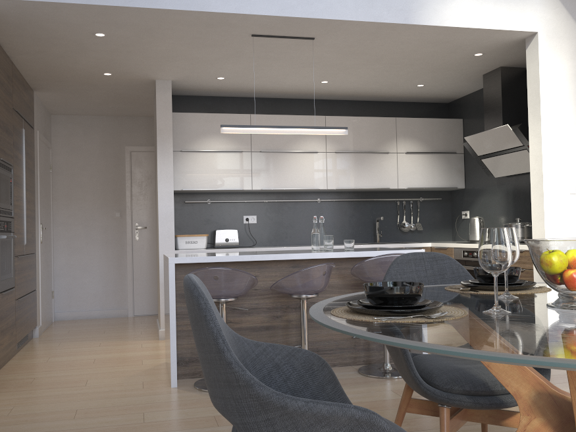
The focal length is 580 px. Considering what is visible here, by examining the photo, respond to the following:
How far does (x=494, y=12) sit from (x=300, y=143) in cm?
239

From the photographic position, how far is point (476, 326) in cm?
132

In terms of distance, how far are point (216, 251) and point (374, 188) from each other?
1.92 metres

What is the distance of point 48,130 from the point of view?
268 inches

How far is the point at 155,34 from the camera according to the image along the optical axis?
435 cm

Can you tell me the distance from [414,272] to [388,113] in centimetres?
456

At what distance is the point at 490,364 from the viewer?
171 centimetres

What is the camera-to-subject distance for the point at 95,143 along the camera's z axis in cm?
716

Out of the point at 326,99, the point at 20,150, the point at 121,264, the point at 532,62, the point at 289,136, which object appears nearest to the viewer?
the point at 532,62

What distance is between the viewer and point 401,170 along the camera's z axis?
652cm

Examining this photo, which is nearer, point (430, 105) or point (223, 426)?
point (223, 426)

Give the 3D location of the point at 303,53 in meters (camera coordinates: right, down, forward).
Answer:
(0.13, -1.37, 4.92)

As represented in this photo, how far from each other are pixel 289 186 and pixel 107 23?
2.68 meters

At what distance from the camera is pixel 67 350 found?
5.10 metres

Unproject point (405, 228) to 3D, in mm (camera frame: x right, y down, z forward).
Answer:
(1367, 142, 6856)

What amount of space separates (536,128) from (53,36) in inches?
148

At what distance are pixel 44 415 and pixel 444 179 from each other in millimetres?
4878

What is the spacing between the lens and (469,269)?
18.0ft

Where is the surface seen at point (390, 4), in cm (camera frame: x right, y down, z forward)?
(75, -153, 427)

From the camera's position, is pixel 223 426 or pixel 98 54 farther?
pixel 98 54

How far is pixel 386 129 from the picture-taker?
649cm

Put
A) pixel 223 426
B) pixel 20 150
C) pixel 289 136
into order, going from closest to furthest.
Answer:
pixel 223 426 → pixel 20 150 → pixel 289 136
